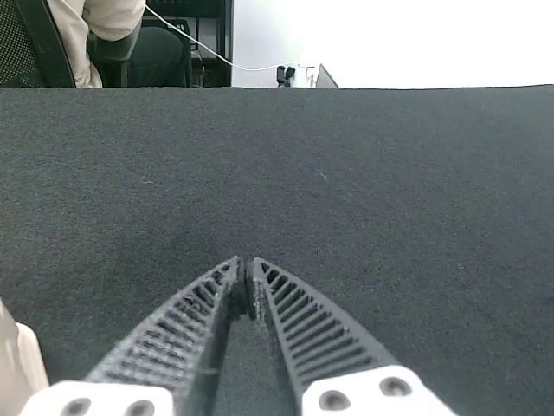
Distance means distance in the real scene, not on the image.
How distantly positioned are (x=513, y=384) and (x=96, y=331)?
24.4 centimetres

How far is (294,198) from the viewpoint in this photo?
32.5 cm

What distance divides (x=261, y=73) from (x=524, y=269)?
150.7 centimetres

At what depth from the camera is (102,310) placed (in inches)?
9.51

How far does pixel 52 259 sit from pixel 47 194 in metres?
0.066

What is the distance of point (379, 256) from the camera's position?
0.288m

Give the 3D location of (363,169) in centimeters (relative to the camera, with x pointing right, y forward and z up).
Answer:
(8.3, 36.0, 3.0)

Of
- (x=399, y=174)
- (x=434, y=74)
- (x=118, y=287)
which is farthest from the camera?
(x=434, y=74)

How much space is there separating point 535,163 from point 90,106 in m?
0.447

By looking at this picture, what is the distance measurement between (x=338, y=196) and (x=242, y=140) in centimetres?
11.0

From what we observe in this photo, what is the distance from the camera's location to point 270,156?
1.189 feet

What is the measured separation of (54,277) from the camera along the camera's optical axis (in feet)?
0.835

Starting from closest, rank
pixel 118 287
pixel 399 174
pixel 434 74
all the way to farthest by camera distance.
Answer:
pixel 118 287 → pixel 399 174 → pixel 434 74

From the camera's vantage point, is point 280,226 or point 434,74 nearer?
point 280,226

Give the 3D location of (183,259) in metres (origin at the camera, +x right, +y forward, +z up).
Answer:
(-0.062, 0.272, -0.040)

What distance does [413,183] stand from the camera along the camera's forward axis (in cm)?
35.1

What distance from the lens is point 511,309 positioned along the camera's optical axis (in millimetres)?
262

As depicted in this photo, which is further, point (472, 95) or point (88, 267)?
point (472, 95)

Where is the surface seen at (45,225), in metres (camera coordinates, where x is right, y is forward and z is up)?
(-0.163, 0.284, -0.017)

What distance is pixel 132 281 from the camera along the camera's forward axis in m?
0.257

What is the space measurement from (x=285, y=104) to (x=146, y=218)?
0.690 ft

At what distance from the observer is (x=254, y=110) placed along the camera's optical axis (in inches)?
16.40

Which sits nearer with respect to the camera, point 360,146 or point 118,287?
point 118,287
